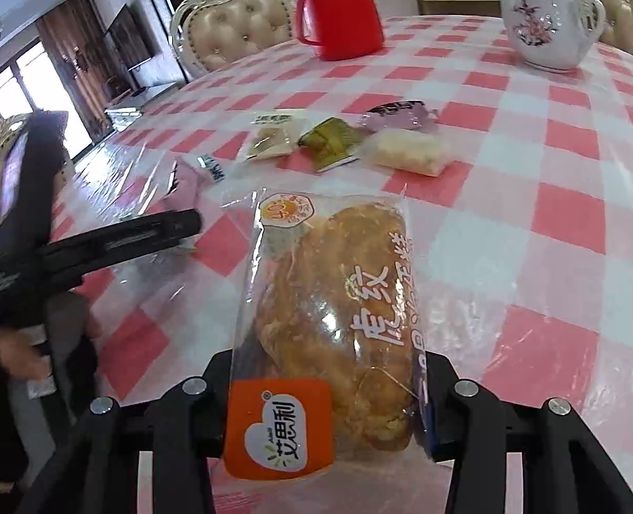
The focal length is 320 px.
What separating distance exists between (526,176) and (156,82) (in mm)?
3907

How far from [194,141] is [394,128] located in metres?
0.28

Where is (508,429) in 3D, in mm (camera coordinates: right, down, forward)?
(49, 45, 64)

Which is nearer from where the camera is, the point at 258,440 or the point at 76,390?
the point at 258,440

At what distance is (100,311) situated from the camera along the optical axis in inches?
8.98

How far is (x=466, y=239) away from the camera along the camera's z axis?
0.18m

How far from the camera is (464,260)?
171mm

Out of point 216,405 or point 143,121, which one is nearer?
point 216,405

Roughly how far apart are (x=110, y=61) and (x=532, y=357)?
5455 millimetres

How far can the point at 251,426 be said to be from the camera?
70mm

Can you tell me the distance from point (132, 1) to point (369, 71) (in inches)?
131.80

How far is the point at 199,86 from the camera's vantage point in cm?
68.0

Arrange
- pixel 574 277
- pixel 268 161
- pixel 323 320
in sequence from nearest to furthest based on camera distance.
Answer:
pixel 323 320 → pixel 574 277 → pixel 268 161

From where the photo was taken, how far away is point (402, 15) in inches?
36.86

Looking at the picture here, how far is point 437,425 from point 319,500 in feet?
0.27

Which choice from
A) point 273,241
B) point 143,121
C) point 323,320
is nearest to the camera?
point 323,320

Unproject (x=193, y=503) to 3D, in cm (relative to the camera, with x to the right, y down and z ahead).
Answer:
(-2.3, 4.5, 4.3)

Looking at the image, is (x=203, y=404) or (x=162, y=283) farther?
(x=162, y=283)

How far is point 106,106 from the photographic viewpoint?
3632 mm

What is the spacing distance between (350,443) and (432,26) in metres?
0.81

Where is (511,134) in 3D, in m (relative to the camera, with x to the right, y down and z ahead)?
(0.176, -0.110, 0.237)

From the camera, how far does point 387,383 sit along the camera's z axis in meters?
0.08

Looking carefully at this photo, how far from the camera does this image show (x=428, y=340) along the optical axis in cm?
14.8
